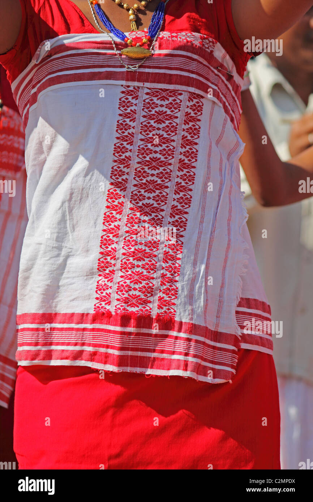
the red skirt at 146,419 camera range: 1.25 m
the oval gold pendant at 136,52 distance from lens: 1.30 m
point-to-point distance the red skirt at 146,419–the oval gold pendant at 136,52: 0.52 m
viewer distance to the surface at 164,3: 1.35 m
